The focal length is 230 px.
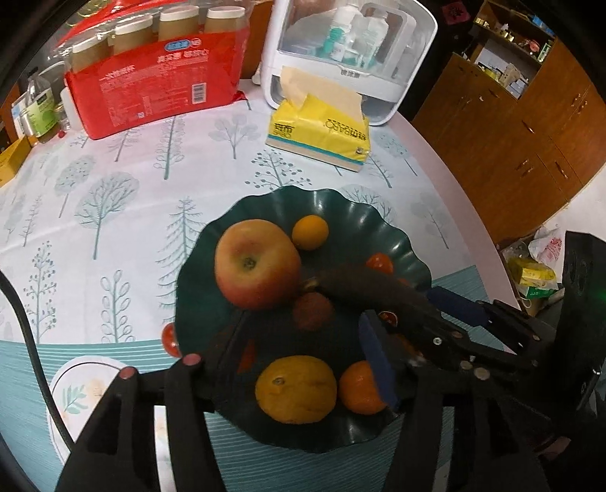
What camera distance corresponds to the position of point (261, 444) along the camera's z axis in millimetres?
140

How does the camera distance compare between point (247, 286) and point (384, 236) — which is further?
point (384, 236)

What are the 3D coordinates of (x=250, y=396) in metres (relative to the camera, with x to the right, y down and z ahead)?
(-0.037, 0.103, 0.147)

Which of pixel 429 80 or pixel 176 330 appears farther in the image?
pixel 429 80

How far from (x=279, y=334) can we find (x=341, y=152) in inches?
9.11

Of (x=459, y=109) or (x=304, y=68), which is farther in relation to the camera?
(x=459, y=109)

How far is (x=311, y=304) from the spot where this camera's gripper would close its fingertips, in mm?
47

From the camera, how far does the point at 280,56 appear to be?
0.784 feet

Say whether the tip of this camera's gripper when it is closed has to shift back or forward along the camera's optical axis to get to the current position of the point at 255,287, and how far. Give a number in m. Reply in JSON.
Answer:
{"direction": "forward", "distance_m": 0.020}

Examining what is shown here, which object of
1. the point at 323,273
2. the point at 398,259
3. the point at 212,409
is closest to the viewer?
the point at 212,409

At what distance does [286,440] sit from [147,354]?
13.0cm

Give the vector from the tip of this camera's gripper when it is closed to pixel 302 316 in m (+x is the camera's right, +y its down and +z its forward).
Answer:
(0.001, 0.012, 0.048)

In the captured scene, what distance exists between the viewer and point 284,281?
15.6 centimetres

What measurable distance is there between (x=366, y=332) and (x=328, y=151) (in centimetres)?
24.6

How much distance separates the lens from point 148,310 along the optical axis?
0.550 ft

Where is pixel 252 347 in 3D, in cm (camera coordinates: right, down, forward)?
(-3.6, 6.7, 15.9)

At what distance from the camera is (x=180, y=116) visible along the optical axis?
29.2 cm

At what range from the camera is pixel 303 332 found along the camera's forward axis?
0.187 meters

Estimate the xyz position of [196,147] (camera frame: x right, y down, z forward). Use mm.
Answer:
(-141, -147, 265)

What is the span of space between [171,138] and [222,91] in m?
0.120

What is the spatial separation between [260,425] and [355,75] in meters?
0.434

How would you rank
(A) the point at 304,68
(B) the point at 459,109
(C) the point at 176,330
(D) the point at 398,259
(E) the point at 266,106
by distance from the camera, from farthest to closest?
(B) the point at 459,109, (E) the point at 266,106, (A) the point at 304,68, (D) the point at 398,259, (C) the point at 176,330

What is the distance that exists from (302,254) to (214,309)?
0.311 feet

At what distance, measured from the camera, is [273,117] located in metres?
0.254

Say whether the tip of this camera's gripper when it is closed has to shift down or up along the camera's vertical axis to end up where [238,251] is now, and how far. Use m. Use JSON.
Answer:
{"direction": "up", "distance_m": 0.038}

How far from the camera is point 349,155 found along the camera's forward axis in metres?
0.278

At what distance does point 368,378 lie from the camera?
14.9cm
